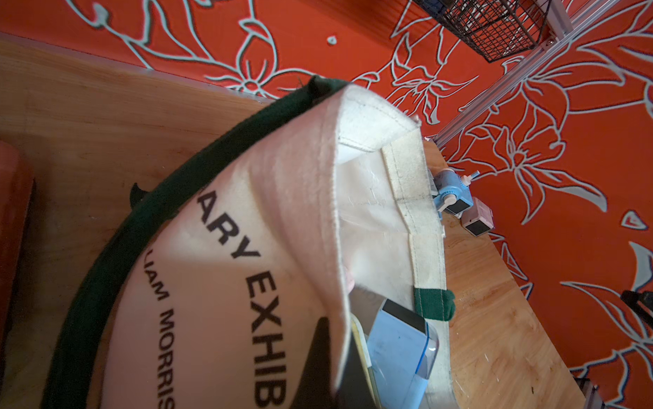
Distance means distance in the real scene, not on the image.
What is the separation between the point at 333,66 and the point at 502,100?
0.562 m

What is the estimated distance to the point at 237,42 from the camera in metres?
0.376

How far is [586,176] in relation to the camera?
1.843 ft

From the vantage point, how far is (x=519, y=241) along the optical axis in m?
0.678

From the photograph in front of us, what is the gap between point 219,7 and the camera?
0.328 m

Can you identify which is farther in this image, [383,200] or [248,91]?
[248,91]

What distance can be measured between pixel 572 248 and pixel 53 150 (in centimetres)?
98.0

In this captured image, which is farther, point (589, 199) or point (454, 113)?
point (454, 113)

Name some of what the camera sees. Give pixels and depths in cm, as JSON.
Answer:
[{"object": "blue sharpener", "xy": [401, 352], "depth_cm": 18.9}]

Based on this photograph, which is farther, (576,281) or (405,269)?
(576,281)

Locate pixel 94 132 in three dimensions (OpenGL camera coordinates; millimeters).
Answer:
(-269, 78, -272)

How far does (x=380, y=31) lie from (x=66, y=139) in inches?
19.24

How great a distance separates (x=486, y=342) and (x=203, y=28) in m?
0.695

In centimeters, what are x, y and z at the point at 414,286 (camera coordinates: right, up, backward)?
(9.2, -7.9, -24.7)

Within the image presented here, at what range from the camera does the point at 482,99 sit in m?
0.711

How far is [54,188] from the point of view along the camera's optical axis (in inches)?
9.12

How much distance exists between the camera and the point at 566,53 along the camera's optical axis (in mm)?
574

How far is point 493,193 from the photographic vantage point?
2.377 ft
